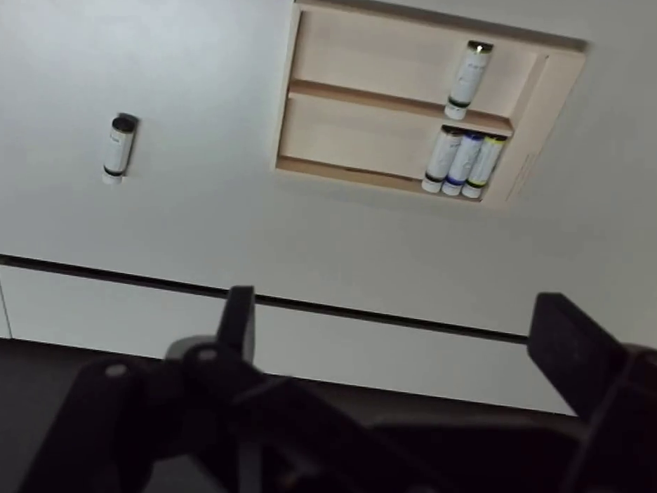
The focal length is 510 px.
How far is the spot at pixel (474, 312) from where the picture was taken? Use centimeters.
77.5 cm
How far is the spot at pixel (9, 28) from where the picture was taken? Use centimeters.
49.4 cm
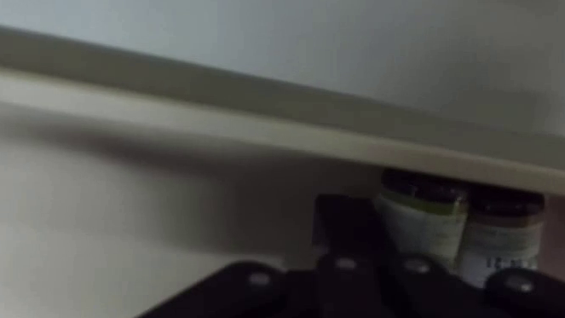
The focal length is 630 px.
How far is the spot at pixel (302, 218) from where the picture was taken? Use centimeters.
17.8 cm
How far is the spot at pixel (211, 39) from where the picture was taken? Use centimeters.
15.9 cm
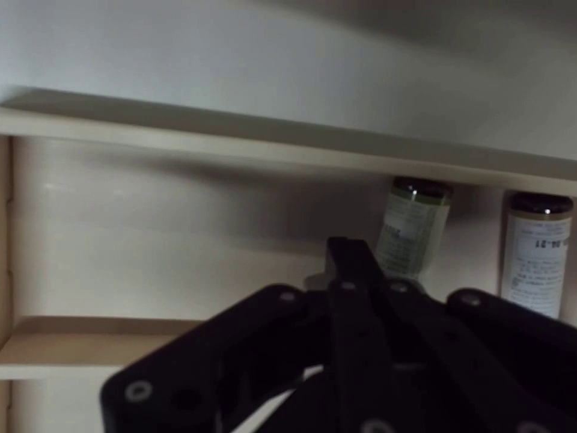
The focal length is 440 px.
How far is the spot at pixel (564, 265) from where the picture was taken? Use centimeters.
20.0 cm
How far is the spot at pixel (122, 400) from where the picture was taken? Use centimeters.
8.1 cm
